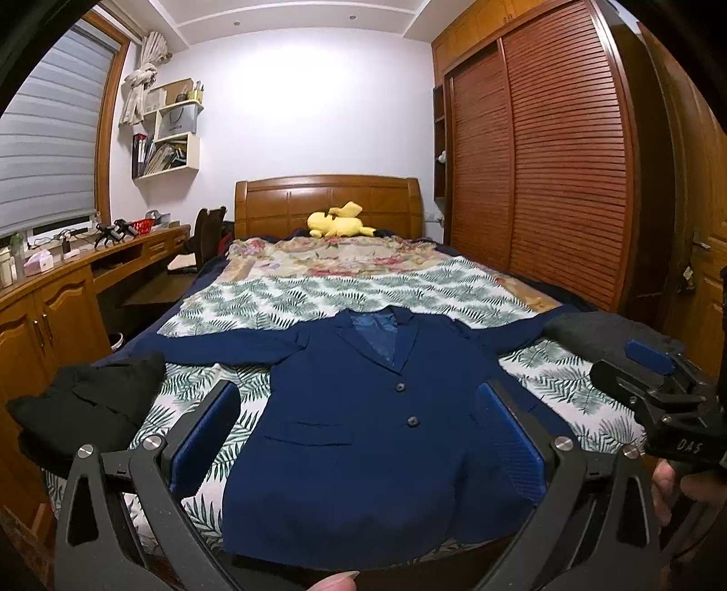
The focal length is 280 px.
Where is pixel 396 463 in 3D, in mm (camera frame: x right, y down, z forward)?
(49, 192, 310)

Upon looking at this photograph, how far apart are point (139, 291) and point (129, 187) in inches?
36.89

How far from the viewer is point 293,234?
6.103ft

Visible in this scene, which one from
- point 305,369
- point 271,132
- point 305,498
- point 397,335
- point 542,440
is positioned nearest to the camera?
point 542,440

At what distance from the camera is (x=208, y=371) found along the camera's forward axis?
0.498 meters

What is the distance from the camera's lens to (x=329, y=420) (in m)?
0.394

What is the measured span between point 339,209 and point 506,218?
114.6 centimetres

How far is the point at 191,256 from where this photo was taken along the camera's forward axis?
159.6cm

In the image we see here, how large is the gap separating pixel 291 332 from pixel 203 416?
58.7 cm

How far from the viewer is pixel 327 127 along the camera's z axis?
6.046 feet

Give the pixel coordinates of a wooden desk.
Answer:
(68, 282)

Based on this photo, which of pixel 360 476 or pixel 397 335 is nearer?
pixel 360 476

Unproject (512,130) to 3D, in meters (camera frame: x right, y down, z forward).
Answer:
(0.755, -0.861, 1.011)

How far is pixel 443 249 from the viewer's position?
1686mm

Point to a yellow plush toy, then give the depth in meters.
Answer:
(339, 221), 1.872 meters

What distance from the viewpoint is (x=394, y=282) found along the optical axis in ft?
3.601

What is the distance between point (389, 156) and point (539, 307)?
1755 mm

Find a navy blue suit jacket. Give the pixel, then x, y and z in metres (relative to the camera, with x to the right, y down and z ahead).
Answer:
(364, 437), at (0.010, 0.178, 0.361)

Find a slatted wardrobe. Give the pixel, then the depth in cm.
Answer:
[545, 159], 86.2 cm

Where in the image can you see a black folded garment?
(91, 405)

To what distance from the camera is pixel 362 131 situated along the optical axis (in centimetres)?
189.8

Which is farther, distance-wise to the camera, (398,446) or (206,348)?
(206,348)
